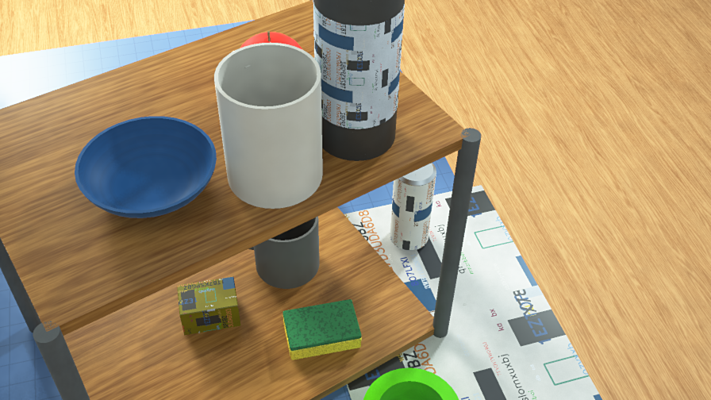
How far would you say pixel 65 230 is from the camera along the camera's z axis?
0.708 metres

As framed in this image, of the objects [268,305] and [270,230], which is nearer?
[270,230]

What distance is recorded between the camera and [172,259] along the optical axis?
27.11 inches

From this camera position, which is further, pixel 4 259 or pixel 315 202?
pixel 4 259

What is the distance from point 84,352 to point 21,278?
13.73 inches

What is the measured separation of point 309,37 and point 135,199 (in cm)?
28.6

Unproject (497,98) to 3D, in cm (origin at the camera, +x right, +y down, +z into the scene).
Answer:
(43.5, -31.3, 255.1)

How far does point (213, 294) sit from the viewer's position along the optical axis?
100.5 cm

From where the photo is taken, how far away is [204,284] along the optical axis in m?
1.014

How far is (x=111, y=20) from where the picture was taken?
279.7cm

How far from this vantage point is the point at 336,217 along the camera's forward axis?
3.780ft

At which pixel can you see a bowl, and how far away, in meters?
(145,167), 0.757 meters

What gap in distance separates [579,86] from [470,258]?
1.628 metres

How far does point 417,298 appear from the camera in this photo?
105.8 centimetres

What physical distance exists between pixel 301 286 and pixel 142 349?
211 mm

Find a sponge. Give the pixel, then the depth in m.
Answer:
(321, 329), 0.991 m

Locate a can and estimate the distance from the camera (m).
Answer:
[413,208], 1.064 m

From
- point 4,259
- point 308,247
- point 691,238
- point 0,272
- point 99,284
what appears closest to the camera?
point 99,284

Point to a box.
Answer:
(208, 305)

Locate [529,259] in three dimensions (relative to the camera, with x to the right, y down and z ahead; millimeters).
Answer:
(443, 152, 2112)

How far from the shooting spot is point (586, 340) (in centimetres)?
194.7
